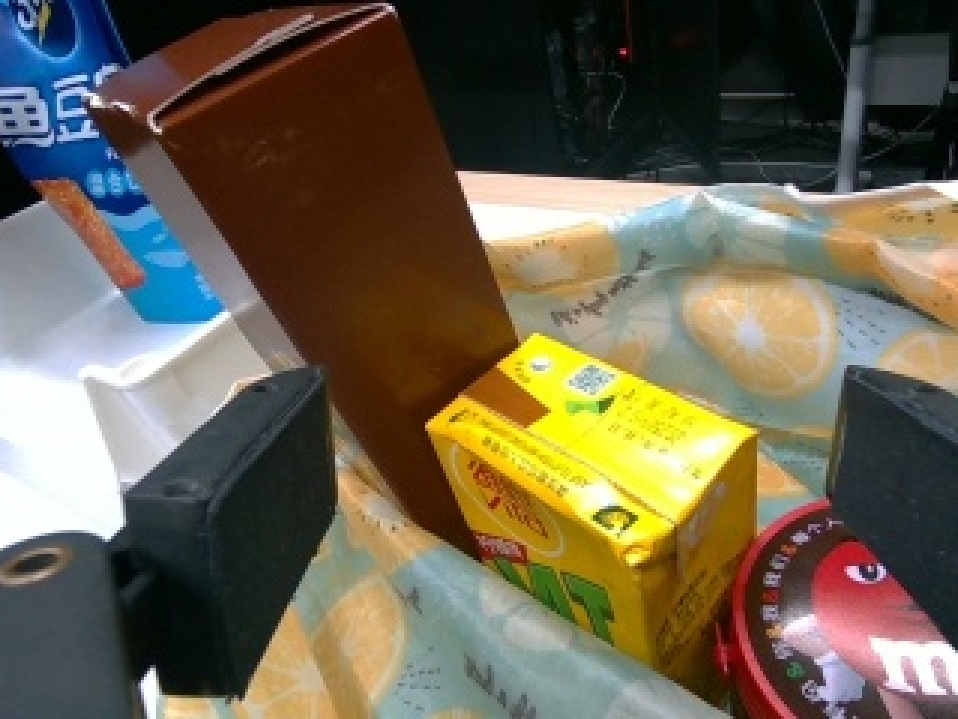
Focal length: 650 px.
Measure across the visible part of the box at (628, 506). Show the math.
Real size ≈ 7.5 cm
Opposite edges: (451, 404), (736, 569)
Size in the image = √((736 − 451)² + (569 − 404)²) = 329 px
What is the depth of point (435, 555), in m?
0.155
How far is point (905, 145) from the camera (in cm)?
171.4
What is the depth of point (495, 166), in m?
1.761
